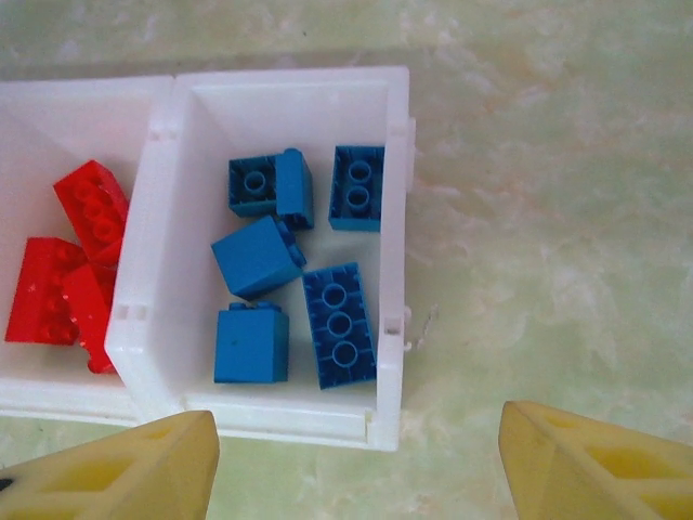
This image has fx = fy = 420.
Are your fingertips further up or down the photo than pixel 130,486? up
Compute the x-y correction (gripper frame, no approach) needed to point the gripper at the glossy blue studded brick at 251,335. left: 5.4 cm, then down: 5.7 cm
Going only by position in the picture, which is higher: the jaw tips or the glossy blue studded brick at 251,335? the glossy blue studded brick at 251,335
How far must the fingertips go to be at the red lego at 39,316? around 23.8 cm
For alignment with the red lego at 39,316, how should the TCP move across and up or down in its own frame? left: 18.4 cm, then down: 6.0 cm
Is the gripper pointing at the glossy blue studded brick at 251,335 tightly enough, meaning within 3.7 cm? nope
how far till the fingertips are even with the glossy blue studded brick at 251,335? around 11.7 cm
